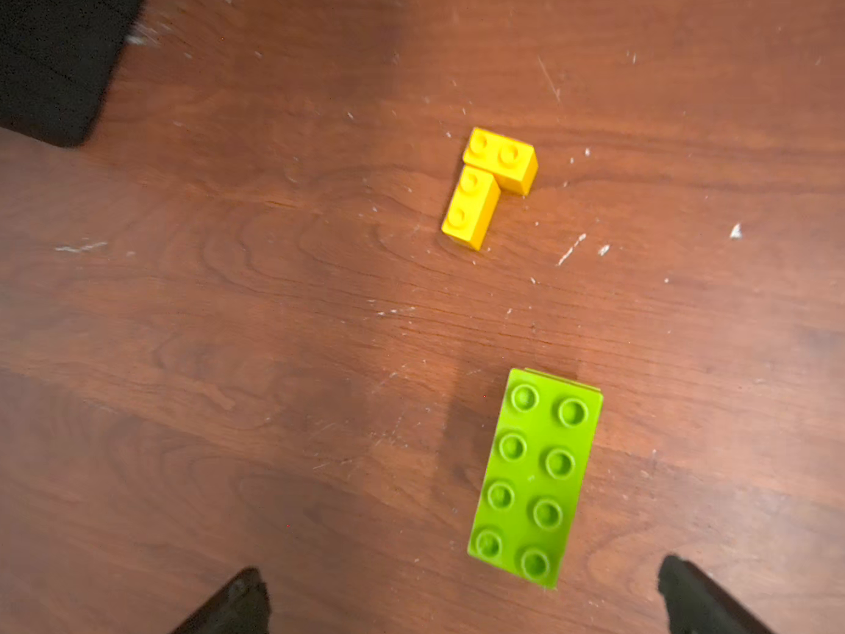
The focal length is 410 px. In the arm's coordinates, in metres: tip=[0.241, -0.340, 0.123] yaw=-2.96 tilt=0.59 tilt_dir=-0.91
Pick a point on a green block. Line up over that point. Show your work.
Green block: pixel (535, 474)
Going straight down, the gripper lands at: (508, 513)
Offset right in the image ≈ 0.009 m
Offset up in the image ≈ 0.013 m
Image right, in the arm's axes = (cos(yaw), sin(yaw)) = (cos(-2.96), sin(-2.96)) = (-0.984, -0.181)
Image up, in the arm's axes = (-sin(yaw), cos(yaw)) = (0.181, -0.984)
Move = offset right · image right + offset up · image up = 0.009 · (-0.984, -0.181) + 0.013 · (0.181, -0.984) = (-0.007, -0.014) m
New position = tip + move = (0.241, -0.340) + (-0.007, -0.014) = (0.234, -0.354) m
Distance to move = √((-0.007)² + (-0.014)²) = 0.016 m
Lined up to begin with (within 0.02 m)? 0.016 < 0.02, so yes
